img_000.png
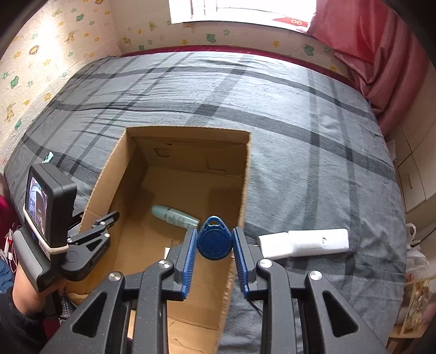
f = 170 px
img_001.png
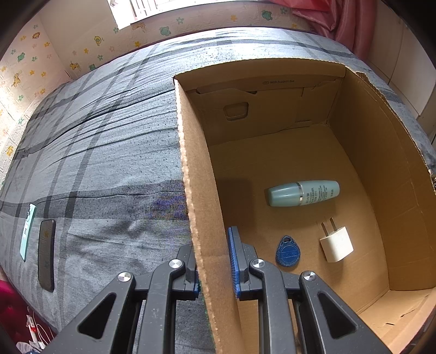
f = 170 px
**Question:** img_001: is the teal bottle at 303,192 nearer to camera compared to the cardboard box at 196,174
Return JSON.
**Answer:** {"estimate": false}

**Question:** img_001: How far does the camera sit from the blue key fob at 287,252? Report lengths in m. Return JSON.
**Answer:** {"estimate_m": 0.154}

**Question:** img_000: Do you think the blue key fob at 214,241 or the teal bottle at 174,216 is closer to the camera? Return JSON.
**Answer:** {"estimate": "blue key fob"}

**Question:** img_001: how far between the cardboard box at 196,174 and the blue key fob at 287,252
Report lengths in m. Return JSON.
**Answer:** {"estimate_m": 0.128}

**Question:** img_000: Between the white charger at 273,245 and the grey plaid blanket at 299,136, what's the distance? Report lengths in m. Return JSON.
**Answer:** {"estimate_m": 0.291}

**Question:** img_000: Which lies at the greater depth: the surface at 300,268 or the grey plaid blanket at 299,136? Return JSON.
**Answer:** {"estimate": "grey plaid blanket at 299,136"}

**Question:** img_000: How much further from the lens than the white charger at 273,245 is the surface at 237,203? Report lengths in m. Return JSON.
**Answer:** {"estimate_m": 0.054}

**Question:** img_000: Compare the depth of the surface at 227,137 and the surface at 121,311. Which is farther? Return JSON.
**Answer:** {"estimate": "surface at 227,137"}

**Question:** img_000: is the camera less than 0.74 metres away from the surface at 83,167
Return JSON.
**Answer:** {"estimate": true}

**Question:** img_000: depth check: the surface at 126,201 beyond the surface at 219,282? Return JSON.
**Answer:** {"estimate": true}

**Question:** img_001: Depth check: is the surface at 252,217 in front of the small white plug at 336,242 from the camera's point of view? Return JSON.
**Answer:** {"estimate": false}

